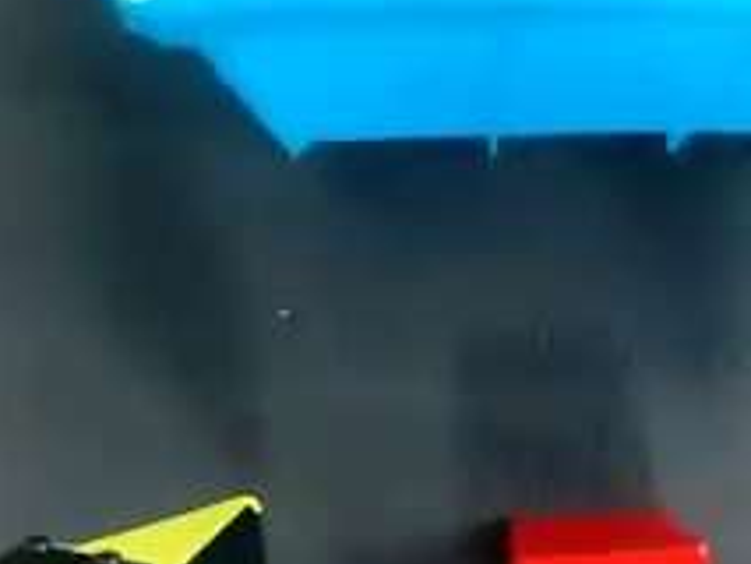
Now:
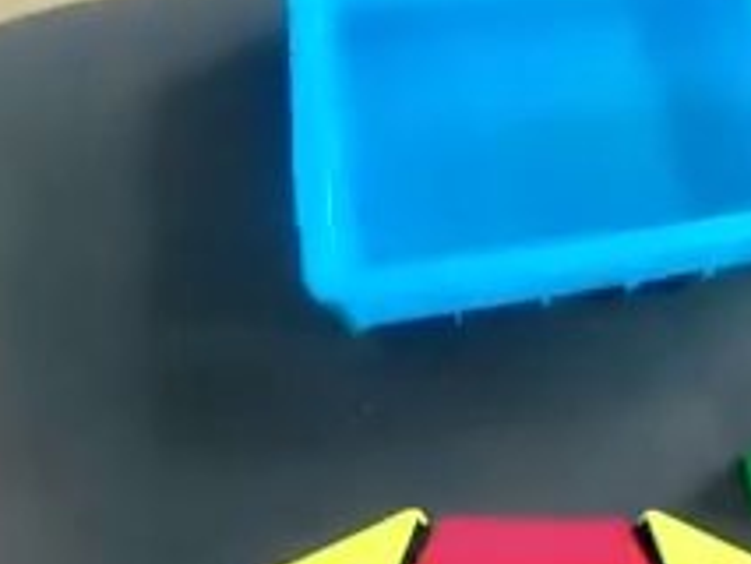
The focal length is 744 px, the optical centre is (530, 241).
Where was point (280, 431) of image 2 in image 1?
[126, 327]
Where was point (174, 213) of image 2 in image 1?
out of view
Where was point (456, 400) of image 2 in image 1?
[467, 310]
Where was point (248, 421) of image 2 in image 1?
[77, 300]
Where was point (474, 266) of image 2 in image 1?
out of view
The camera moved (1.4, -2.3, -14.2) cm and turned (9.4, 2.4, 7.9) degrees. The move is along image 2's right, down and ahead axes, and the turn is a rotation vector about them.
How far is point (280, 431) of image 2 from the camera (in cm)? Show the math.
Match in image 1: (126, 327)
Lens distortion: too large to triangulate
Estimated depth: about 26.6 cm
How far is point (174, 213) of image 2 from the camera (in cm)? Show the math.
Match in image 1: out of view, so can't triangulate
Estimated depth: about 29.4 cm
